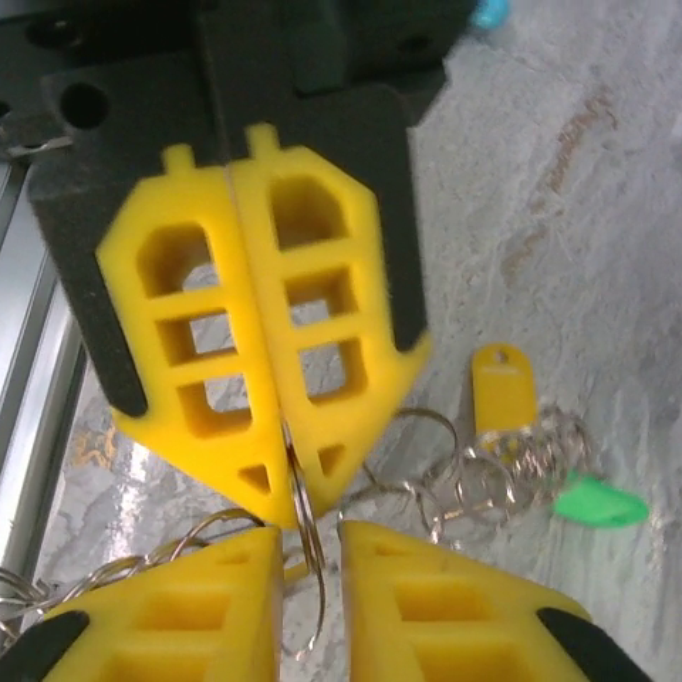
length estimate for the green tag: 1.2 in
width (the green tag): 0.6 in
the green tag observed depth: 7.2 in
